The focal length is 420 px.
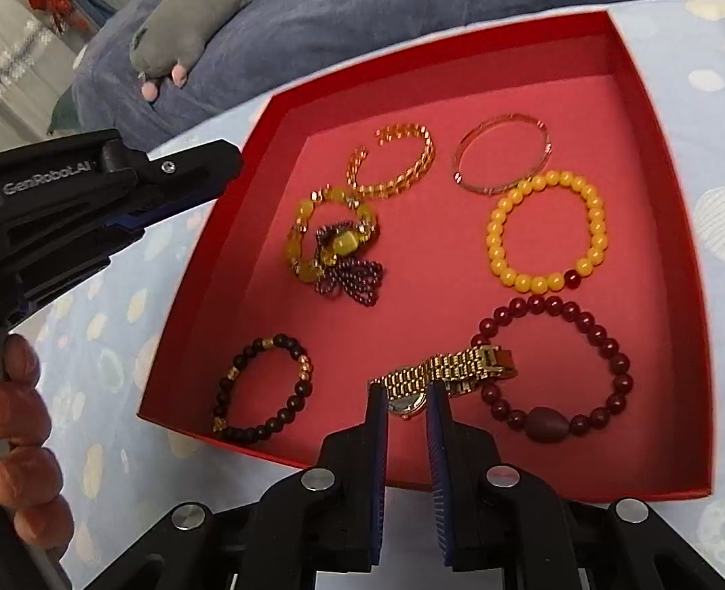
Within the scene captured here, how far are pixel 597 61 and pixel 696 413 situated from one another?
0.211m

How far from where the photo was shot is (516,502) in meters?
0.068

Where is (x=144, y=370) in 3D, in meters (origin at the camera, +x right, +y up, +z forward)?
(-0.170, -0.058, 0.292)

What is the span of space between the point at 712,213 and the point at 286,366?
22.5 centimetres

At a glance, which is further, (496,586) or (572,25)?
(572,25)

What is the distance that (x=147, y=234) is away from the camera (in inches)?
16.09

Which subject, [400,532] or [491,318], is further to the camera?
[491,318]

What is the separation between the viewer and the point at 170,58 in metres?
0.892

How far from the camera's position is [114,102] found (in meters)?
0.965

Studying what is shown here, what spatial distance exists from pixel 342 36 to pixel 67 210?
780 mm

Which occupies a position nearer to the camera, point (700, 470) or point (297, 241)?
point (700, 470)

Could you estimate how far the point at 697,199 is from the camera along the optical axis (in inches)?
5.70

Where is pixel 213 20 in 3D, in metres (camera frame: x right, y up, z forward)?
(-0.426, 0.742, 0.919)

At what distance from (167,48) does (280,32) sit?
1.220 ft

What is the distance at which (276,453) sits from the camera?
0.641 ft

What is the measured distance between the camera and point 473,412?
0.158 meters

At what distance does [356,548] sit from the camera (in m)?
0.066
